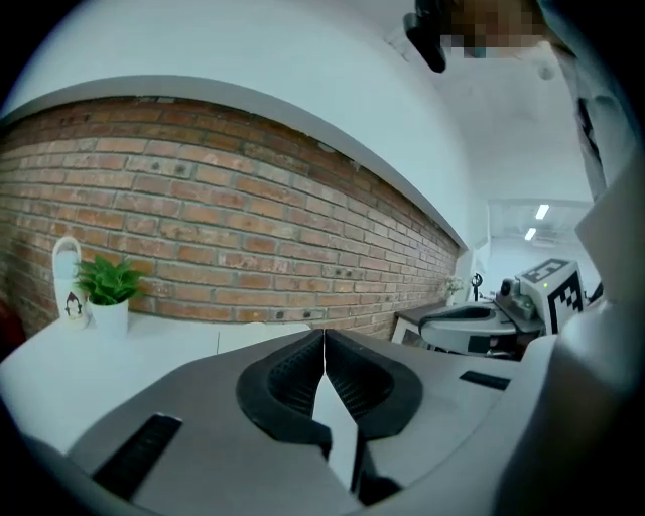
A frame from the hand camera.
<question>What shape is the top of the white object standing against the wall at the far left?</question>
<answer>Its top is rounded, like an arch.</answer>
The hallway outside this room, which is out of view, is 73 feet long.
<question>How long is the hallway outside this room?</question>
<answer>The hallway is 73 feet long.</answer>
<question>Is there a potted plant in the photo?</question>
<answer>Yes, there is.</answer>
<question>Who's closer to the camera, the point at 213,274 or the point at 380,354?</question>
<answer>The point at 380,354</answer>
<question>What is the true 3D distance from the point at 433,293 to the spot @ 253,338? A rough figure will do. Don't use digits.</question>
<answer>Sixty-three inches</answer>
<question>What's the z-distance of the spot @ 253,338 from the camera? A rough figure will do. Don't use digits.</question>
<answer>Sixteen inches</answer>
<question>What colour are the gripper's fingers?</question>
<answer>Black</answer>
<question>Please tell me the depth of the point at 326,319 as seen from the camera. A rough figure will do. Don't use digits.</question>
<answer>Twenty-five inches</answer>
